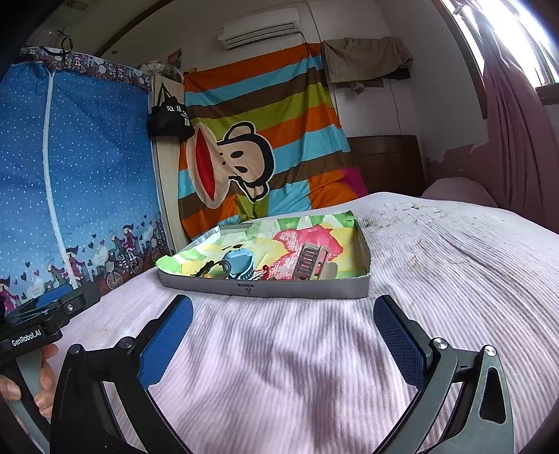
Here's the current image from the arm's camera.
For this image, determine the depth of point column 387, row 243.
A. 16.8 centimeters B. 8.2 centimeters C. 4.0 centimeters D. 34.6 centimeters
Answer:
D. 34.6 centimeters
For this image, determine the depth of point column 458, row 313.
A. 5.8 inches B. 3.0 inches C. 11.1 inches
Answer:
A. 5.8 inches
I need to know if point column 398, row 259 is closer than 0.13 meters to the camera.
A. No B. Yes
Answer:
A. No
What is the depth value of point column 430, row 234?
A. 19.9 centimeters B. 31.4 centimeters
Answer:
B. 31.4 centimeters
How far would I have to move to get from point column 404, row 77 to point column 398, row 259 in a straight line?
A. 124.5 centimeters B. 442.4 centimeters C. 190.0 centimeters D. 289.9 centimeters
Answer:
C. 190.0 centimeters
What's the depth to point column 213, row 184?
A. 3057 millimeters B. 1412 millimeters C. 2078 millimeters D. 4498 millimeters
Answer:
B. 1412 millimeters
